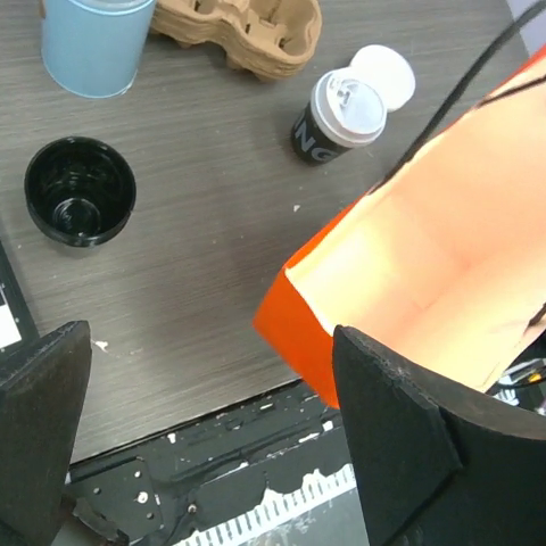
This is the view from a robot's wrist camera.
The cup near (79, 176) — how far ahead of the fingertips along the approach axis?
28.1 centimeters.
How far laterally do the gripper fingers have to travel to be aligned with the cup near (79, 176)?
Left by 12.6 centimeters.
